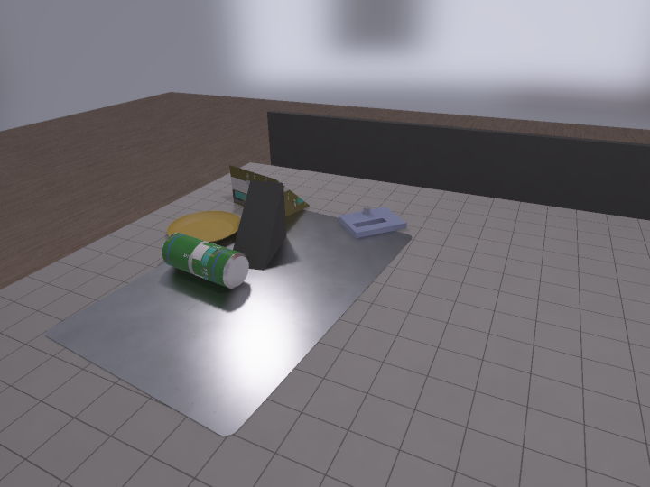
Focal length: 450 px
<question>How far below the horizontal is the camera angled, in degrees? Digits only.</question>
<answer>28</answer>
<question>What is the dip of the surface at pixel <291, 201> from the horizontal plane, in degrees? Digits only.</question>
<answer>90</answer>
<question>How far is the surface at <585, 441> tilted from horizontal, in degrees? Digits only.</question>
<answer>0</answer>
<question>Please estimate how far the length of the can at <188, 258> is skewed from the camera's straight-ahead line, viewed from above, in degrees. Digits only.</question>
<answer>58</answer>
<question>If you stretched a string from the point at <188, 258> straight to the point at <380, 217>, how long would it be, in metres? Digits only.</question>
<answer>0.36</answer>
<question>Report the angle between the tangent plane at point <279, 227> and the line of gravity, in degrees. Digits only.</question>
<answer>0</answer>
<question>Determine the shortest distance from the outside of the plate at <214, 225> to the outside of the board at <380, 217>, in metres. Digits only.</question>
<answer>0.18</answer>
